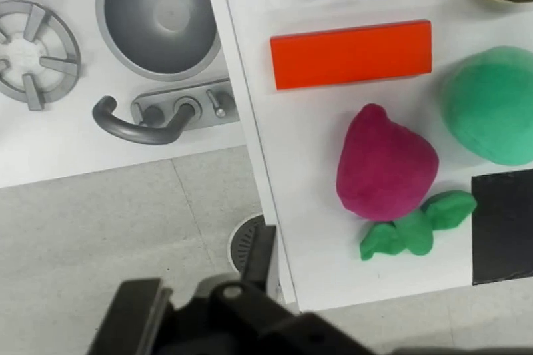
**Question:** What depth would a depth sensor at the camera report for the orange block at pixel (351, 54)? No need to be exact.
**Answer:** Estimated at 0.28 m.

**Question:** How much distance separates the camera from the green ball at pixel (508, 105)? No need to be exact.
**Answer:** I'd estimate 0.25 m.

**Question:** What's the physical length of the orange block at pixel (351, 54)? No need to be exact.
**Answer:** Roughly 0.09 m.

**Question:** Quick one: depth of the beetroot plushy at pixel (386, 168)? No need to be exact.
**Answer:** Looks like 0.28 m.

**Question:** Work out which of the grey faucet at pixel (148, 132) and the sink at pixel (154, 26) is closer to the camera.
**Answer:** The grey faucet, by the look of it.

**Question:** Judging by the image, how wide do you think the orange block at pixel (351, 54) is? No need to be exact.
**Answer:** The orange block at pixel (351, 54): about 0.03 m.

